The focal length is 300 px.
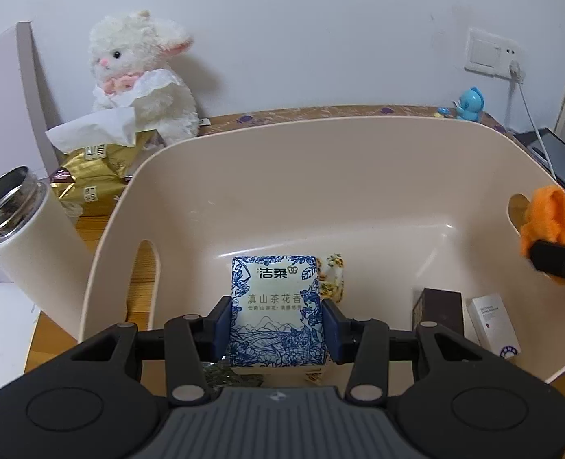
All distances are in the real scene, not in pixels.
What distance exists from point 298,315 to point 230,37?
438 mm

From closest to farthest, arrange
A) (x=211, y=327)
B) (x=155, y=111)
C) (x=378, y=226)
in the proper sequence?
(x=211, y=327) → (x=378, y=226) → (x=155, y=111)

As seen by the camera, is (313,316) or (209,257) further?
(209,257)

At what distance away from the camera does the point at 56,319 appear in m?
0.184

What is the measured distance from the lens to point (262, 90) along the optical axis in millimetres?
473

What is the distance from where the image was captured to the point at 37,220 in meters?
0.137

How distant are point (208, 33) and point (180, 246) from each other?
0.356 metres

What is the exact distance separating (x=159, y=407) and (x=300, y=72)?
1.659 ft

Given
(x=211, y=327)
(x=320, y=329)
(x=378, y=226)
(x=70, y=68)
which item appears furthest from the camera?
(x=70, y=68)

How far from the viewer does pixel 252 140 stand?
21.3 centimetres

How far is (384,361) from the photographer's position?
0.072 meters

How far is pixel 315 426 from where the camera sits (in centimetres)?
4.9

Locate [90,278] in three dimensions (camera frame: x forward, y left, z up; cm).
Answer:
(12.2, 9.0, -2.3)

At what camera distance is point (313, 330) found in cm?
13.6

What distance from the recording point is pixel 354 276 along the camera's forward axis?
25.1 cm

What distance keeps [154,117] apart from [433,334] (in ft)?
1.260

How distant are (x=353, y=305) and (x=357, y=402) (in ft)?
0.598

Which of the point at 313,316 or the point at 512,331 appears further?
the point at 512,331

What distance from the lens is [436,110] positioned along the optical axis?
0.491 metres

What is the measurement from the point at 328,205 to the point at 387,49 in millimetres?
362

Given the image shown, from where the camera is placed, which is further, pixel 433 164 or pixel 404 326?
pixel 433 164

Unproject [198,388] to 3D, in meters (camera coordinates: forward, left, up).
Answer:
(0.061, 0.019, -0.036)

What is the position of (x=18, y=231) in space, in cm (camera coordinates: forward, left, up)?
(12.6, 15.3, -0.1)
